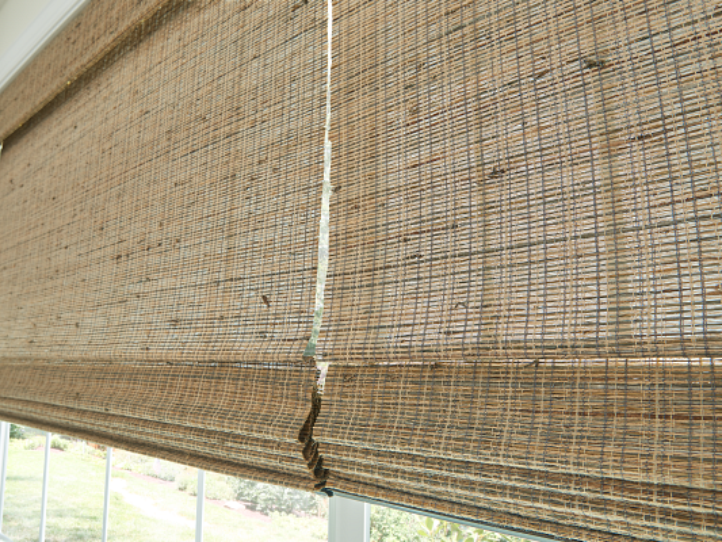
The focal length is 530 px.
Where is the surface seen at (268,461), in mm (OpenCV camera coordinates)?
(-139, 287, 800)

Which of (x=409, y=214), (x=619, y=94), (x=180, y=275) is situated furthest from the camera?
(x=180, y=275)

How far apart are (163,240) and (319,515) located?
651 mm

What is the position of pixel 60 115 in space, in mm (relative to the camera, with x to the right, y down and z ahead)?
(-977, -504, 1709)

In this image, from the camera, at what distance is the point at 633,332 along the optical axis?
1.62 ft

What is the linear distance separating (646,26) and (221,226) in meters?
0.73

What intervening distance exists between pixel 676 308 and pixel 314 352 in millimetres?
462

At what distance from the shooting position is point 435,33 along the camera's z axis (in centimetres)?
73

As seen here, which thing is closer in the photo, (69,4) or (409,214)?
(409,214)

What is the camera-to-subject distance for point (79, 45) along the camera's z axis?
1584 mm

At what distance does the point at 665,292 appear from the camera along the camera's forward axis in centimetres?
49

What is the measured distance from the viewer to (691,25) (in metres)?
0.51

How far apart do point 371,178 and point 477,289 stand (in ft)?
0.81

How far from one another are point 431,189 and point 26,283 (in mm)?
1527

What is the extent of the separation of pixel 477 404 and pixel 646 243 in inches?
9.3

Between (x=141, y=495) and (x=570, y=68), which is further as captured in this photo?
(x=141, y=495)

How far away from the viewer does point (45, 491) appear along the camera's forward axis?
76.8 inches

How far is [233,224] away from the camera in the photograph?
97 centimetres

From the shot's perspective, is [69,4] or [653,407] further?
[69,4]

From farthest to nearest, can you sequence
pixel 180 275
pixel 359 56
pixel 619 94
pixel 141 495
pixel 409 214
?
pixel 141 495 > pixel 180 275 > pixel 359 56 > pixel 409 214 > pixel 619 94

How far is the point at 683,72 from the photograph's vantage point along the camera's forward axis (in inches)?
20.2

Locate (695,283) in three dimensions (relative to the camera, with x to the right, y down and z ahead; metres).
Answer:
(0.30, 0.01, 0.48)

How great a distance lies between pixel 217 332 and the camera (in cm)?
94
